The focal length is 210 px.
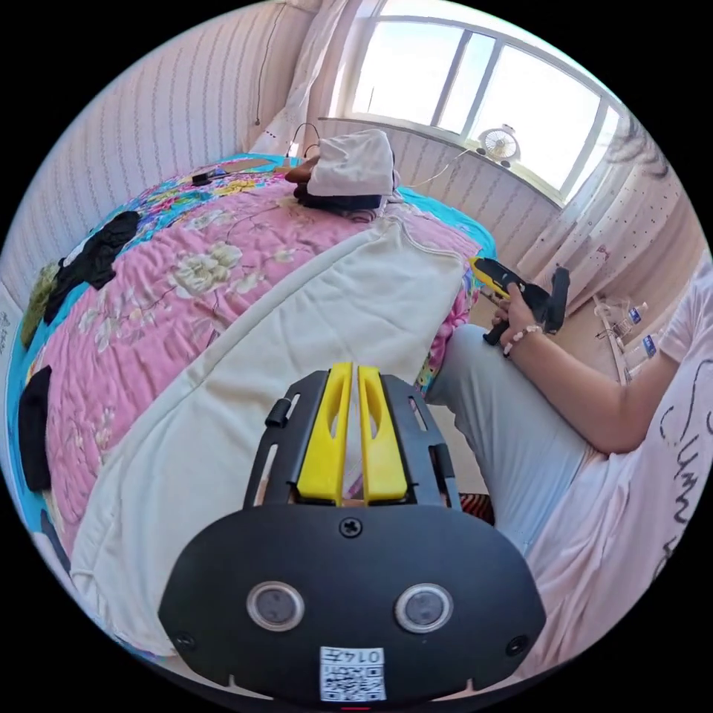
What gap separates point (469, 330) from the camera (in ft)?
1.585

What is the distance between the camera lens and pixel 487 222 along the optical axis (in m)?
1.389

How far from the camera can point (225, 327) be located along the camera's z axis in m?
0.343

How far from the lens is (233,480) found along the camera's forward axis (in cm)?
20.5

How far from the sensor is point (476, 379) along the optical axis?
0.410 metres

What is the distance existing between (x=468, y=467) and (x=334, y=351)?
1.024 meters

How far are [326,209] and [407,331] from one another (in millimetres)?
598

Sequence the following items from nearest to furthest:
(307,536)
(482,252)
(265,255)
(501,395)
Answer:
(307,536)
(501,395)
(265,255)
(482,252)

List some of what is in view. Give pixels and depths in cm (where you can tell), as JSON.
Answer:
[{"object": "beige long pants", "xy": [260, 372], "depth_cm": 28.6}, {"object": "bed", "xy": [134, 311]}]

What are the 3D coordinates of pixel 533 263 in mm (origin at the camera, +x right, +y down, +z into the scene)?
(1437, -839, 1247)

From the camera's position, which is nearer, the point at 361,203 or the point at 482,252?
the point at 361,203

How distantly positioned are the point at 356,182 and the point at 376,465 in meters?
0.753

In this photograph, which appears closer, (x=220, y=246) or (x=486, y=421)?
(x=486, y=421)

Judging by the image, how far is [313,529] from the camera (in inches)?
1.78

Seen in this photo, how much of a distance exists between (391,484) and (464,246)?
0.872 meters

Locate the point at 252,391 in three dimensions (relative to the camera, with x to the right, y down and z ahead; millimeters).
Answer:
(-152, 38, 271)

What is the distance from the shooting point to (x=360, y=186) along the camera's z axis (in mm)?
519

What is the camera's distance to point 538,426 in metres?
0.288
